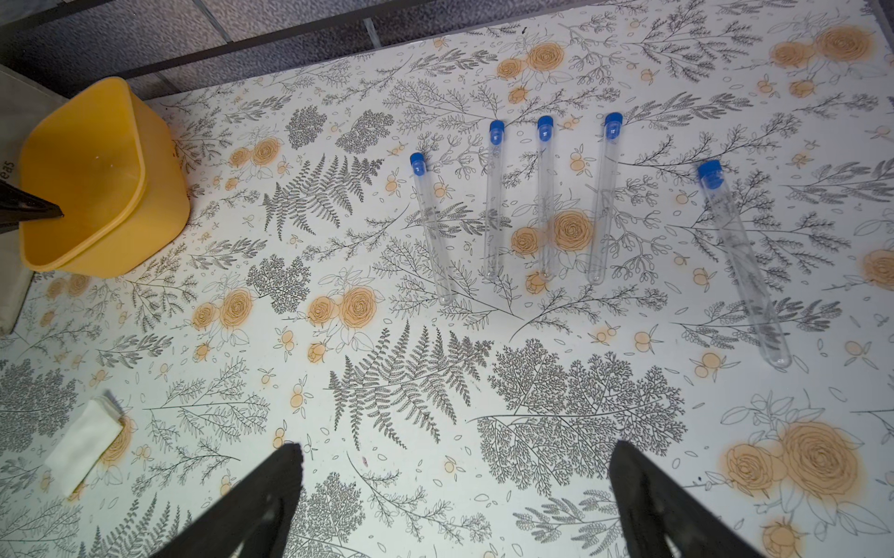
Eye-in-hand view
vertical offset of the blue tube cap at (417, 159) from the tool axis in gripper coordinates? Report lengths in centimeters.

In the gripper's frame, the vertical correction needed to align with the blue tube cap at (417, 159) is 5 centimeters up.

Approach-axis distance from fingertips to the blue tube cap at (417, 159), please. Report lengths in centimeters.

The blue tube cap at (417, 159) is 29 centimeters ahead.

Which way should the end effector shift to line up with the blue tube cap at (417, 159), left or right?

Confirmed: left.

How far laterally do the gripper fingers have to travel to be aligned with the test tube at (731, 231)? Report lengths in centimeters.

Roughly 23 centimeters right for the test tube at (731, 231).

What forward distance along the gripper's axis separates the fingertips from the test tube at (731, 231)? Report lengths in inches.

Around 7 inches forward.

